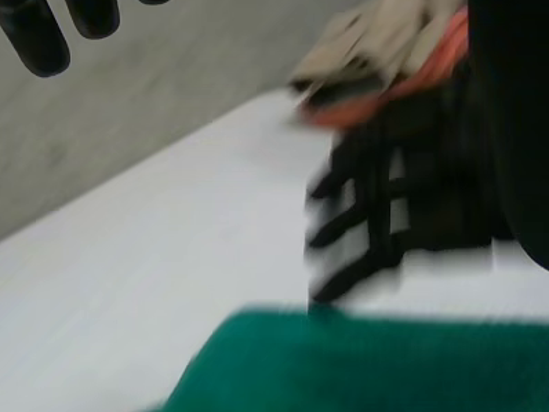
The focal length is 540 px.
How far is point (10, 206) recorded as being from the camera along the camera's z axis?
716 mm

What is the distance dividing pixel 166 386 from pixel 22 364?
143mm

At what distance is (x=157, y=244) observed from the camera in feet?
1.805

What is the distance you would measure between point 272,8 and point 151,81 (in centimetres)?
31.8

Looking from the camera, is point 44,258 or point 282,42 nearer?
point 44,258

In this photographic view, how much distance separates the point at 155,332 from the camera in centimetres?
41.9

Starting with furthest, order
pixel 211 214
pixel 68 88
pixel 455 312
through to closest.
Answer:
pixel 68 88, pixel 211 214, pixel 455 312

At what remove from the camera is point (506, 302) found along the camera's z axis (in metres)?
0.374

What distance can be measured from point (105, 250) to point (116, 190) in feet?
0.570

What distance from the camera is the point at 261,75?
40.55 inches

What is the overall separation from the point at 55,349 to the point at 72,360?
0.029m

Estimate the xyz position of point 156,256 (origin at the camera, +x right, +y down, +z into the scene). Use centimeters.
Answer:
(-11.6, 5.0, 53.0)

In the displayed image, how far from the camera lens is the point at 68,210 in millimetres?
721

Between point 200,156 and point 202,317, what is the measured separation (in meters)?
0.379

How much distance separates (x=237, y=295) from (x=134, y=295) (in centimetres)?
10.3

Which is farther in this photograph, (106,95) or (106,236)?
(106,95)

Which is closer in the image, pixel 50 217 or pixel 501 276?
pixel 501 276

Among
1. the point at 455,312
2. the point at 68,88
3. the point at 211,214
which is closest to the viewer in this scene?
the point at 455,312

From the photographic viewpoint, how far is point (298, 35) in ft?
3.582

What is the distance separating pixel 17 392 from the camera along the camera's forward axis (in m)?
0.397

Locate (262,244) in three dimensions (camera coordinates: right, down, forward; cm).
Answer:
(-1.1, 3.5, 49.4)

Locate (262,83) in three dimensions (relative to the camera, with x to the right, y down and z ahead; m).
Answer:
(-0.023, -0.236, 1.035)

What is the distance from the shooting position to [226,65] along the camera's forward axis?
3.157 feet
